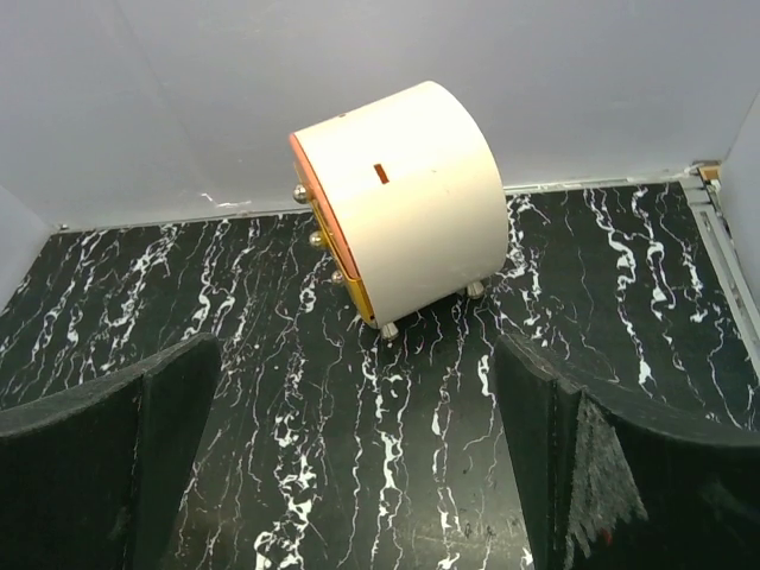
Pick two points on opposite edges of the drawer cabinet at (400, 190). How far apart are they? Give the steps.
Actual size ≈ 22.3 cm
Edge pixels: (360, 108), (450, 292)
Size in pixels = √((450 - 360)² + (292 - 108)²) = 205 px
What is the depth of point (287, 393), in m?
0.596
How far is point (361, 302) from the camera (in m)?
0.483
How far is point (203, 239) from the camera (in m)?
0.800
